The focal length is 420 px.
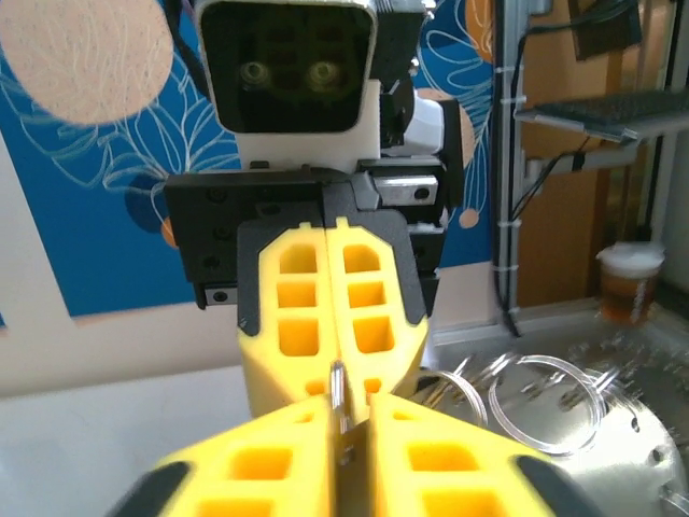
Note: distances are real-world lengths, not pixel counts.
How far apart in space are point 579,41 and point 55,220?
0.897 meters

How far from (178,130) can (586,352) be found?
2.464 ft

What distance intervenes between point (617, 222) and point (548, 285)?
0.858ft

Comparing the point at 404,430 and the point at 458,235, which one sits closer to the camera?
the point at 404,430

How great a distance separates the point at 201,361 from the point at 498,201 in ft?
2.018

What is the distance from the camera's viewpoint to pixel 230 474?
2.76 inches

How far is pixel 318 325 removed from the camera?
0.112m

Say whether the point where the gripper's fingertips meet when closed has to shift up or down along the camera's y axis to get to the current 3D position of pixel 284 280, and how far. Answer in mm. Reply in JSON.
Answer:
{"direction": "up", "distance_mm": 29}

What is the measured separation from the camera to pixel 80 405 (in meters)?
0.717

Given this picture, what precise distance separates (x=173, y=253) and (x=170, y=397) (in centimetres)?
24.4

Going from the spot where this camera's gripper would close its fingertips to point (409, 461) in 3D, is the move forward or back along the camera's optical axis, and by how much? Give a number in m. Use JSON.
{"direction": "back", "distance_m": 0.025}

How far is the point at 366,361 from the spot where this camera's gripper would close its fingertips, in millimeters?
16

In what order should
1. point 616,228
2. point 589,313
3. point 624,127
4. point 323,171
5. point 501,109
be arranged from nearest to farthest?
point 323,171 < point 624,127 < point 501,109 < point 589,313 < point 616,228

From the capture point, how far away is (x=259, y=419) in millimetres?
79

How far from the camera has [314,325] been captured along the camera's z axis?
113 mm

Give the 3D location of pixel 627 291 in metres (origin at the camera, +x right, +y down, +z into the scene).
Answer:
(0.496, 0.059, 0.738)

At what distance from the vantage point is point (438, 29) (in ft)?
2.122

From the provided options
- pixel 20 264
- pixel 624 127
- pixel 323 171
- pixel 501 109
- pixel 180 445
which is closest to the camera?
pixel 323 171

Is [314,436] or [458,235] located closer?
[314,436]

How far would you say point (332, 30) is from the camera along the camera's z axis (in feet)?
0.351

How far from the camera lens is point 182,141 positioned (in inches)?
26.34

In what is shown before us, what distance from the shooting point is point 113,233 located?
2.327 feet

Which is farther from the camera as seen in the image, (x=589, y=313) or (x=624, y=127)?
(x=589, y=313)

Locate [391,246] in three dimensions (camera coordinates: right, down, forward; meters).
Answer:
(0.014, -0.004, 0.130)

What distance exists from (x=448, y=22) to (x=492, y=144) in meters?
0.203

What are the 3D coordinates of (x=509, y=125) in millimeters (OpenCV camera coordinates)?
(264, -213, 677)

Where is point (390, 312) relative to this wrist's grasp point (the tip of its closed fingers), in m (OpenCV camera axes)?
(0.011, -0.020, 0.022)
